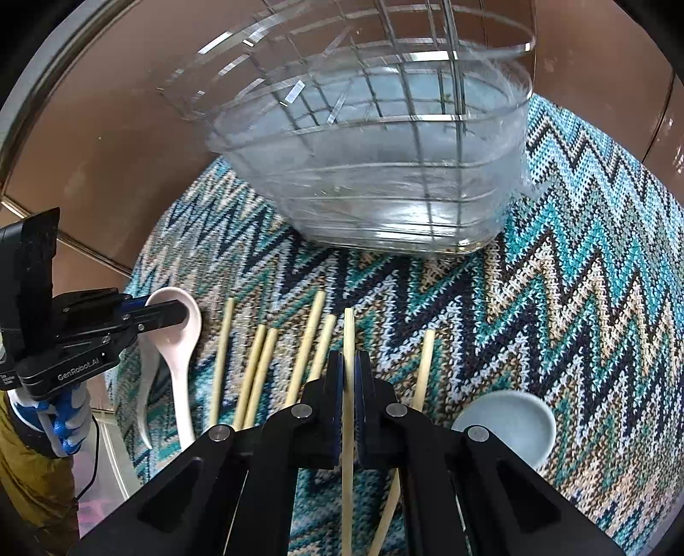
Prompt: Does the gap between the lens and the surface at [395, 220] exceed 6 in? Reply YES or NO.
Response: NO

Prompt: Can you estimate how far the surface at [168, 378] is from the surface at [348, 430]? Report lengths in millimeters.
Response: About 163 mm

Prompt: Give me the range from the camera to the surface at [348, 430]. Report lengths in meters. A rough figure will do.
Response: About 0.12 m

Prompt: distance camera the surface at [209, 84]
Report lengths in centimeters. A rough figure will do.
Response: About 21 cm

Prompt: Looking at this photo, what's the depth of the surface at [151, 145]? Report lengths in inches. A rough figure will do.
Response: About 9 in

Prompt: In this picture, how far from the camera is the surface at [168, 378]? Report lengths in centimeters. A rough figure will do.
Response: About 18 cm

